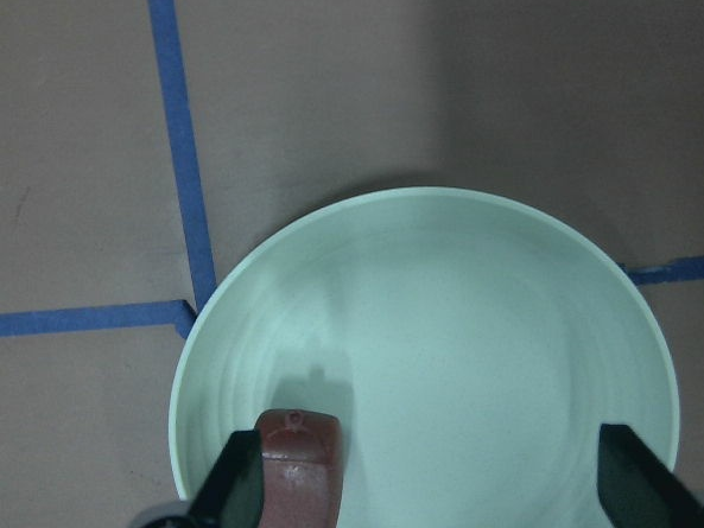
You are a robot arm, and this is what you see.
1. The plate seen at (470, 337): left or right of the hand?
right
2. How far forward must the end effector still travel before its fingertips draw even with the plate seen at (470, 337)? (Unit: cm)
around 7.2 cm
